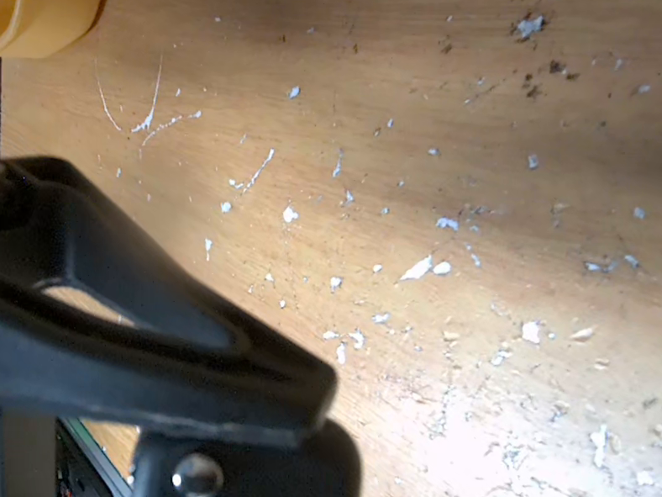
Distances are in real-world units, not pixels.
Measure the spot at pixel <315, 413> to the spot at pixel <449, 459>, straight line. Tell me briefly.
Close to 0.168 metres.
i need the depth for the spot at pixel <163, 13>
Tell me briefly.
0.351 metres or so.
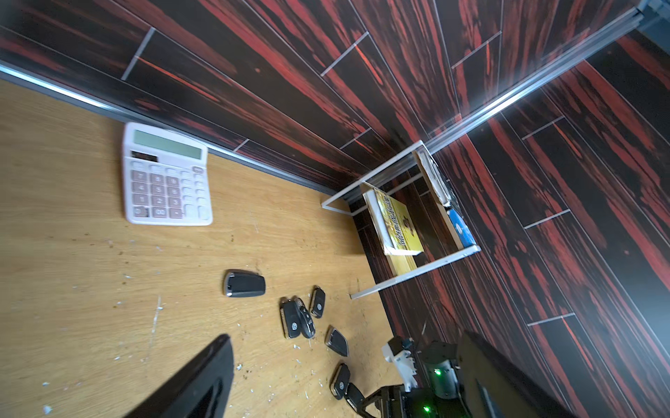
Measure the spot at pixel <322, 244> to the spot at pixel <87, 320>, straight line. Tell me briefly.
Close to 0.491 metres.
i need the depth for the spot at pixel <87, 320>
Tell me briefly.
0.260 metres or so.
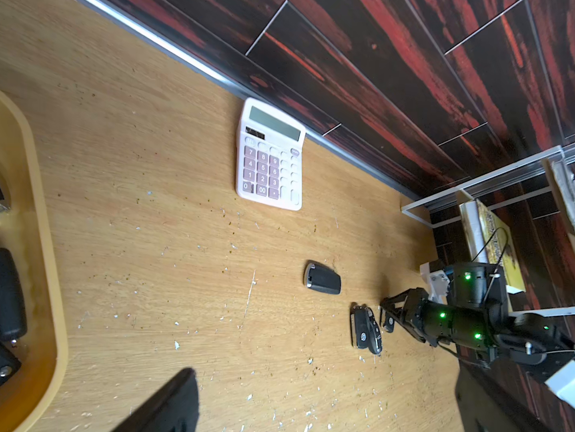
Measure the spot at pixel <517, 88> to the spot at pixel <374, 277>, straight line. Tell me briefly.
Close to 0.440 metres.
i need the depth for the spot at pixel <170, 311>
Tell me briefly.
0.314 metres or so.
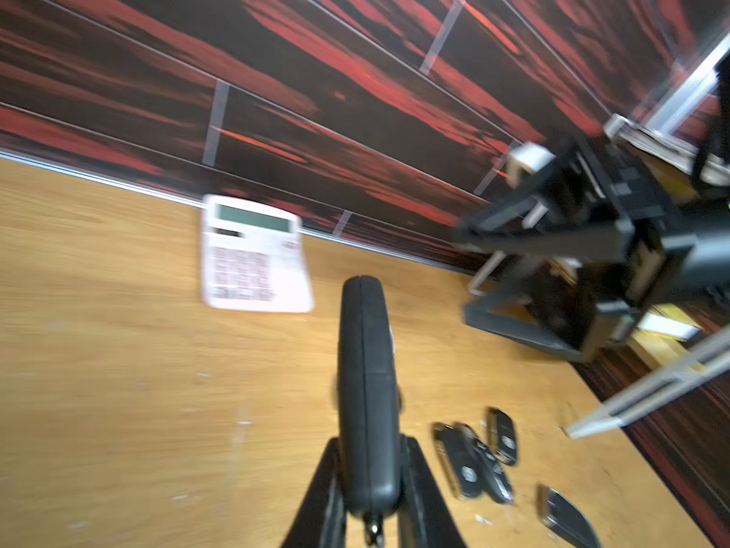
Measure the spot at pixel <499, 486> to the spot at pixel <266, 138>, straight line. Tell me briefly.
Close to 0.485 metres.
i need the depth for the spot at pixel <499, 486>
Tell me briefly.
0.311 metres or so.
